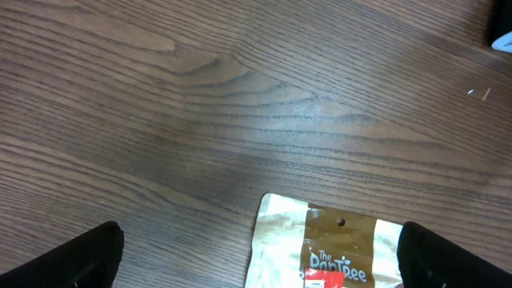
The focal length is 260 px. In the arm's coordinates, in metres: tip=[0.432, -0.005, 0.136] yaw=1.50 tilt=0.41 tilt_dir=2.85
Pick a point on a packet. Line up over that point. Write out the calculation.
Packet: at (310, 236)
Where the gripper would land: (241, 172)
Gap right in the picture ≈ 0.066 m
Gap up in the picture ≈ -0.062 m
Picture right, in the arm's axes = (cos(yaw), sin(yaw)) = (cos(1.50), sin(1.50)) = (0.071, 0.997)
Picture up, in the arm's axes = (-sin(yaw), cos(yaw)) = (-0.997, 0.071)
Move = gap right × picture right + gap up × picture up = 0.066 × (0.071, 0.997) + (-0.062) × (-0.997, 0.071) = (0.067, 0.061) m
Goal = tip + move = (0.432, -0.005) + (0.067, 0.061) = (0.499, 0.056) m
Distance to move = √(0.067² + 0.061²) = 0.091 m
Lined up to begin with (within 0.02 m)? 0.091 ≥ 0.02, so no
